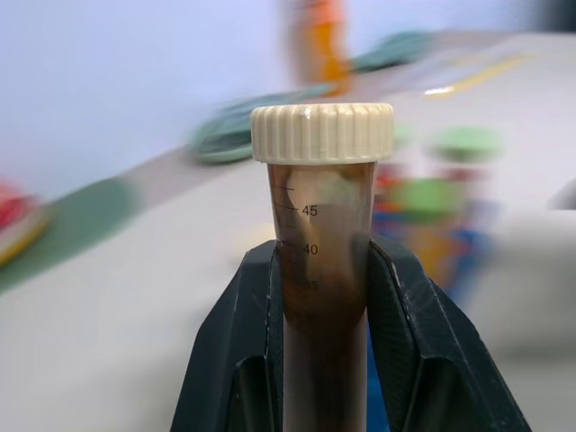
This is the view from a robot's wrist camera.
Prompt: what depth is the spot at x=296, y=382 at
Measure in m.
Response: The spot at x=296, y=382 sits about 0.094 meters away.

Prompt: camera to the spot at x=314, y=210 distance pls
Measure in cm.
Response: It's roughly 7.9 centimeters from the lens.

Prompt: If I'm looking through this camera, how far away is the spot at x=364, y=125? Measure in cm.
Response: I'd say 7.4 centimeters.

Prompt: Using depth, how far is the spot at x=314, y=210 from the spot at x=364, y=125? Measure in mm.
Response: Best guess: 21 millimeters.

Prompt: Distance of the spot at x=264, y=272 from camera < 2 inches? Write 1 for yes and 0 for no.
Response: 0

